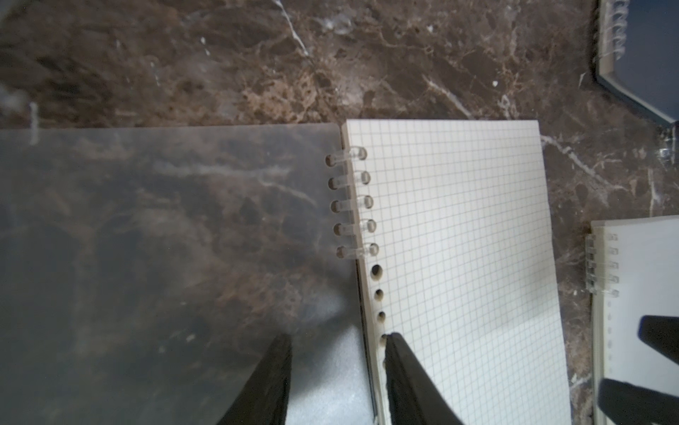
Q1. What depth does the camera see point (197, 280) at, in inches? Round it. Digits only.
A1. 3

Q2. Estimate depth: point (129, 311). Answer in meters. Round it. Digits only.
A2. 0.08

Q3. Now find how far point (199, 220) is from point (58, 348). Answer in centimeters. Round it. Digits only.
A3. 5

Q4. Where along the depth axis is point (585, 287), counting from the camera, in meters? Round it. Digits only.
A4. 0.18

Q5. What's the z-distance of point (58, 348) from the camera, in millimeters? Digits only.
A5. 74

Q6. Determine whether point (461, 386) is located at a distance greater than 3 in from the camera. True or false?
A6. True.

